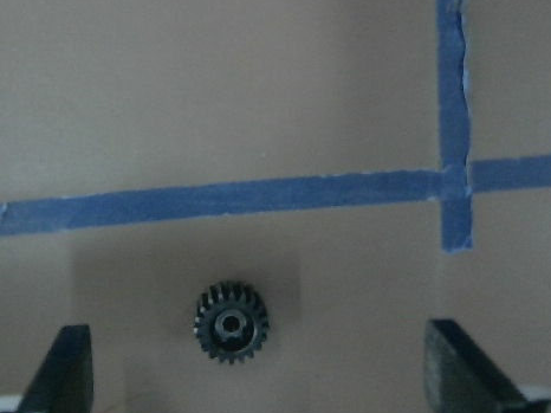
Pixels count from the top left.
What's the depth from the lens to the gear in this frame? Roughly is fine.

16 centimeters

